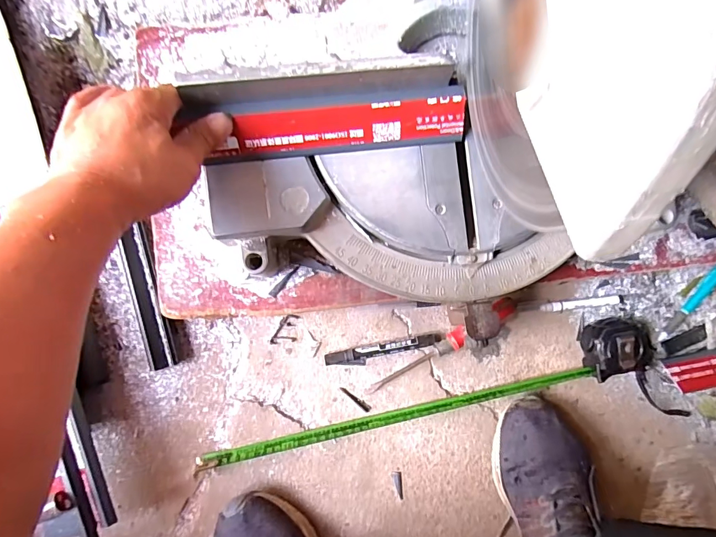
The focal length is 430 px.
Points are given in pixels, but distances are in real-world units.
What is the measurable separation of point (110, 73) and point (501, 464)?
621 millimetres

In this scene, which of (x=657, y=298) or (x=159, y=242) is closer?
(x=159, y=242)

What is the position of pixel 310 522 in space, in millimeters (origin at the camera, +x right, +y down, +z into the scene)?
(-54, 289, 488)

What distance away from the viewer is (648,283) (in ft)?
1.717

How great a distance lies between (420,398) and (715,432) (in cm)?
38.2

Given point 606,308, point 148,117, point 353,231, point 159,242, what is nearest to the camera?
point 148,117

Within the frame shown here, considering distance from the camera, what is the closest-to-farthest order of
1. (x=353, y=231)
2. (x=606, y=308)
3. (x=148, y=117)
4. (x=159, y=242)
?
(x=148, y=117) → (x=353, y=231) → (x=159, y=242) → (x=606, y=308)

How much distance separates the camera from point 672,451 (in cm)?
52.0

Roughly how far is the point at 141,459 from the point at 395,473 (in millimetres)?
284

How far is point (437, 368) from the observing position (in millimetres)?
506

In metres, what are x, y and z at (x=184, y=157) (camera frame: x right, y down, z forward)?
(-0.130, -0.083, 0.325)

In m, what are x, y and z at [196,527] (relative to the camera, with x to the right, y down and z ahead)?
(-0.177, 0.286, 0.480)

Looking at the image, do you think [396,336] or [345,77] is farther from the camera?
[396,336]

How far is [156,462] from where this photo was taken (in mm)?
484

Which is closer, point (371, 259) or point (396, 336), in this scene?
point (371, 259)

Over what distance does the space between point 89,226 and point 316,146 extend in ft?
0.642

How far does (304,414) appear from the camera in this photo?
0.494 meters

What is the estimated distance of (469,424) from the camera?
50.9cm

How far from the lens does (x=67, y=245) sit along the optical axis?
0.811ft

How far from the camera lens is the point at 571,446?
0.479 meters

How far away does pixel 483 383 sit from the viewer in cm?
51.0

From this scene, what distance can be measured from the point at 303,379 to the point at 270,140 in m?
0.265

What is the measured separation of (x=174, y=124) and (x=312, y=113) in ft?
0.367
